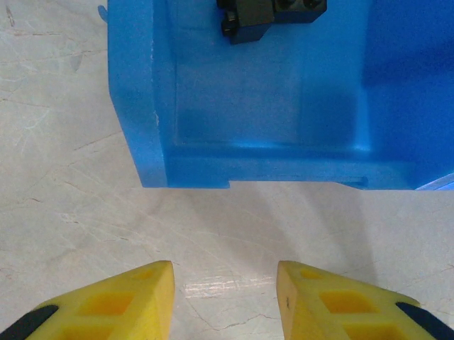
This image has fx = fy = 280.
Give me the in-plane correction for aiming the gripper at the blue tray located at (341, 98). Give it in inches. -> Shift 3.2 inches to the right and 1.3 inches up.
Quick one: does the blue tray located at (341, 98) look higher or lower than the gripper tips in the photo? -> In the photo, the blue tray located at (341, 98) appears higher than the gripper tips.
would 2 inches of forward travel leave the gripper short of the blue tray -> Yes
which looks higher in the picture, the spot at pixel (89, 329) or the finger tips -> In the picture, the finger tips appear higher than the spot at pixel (89, 329).
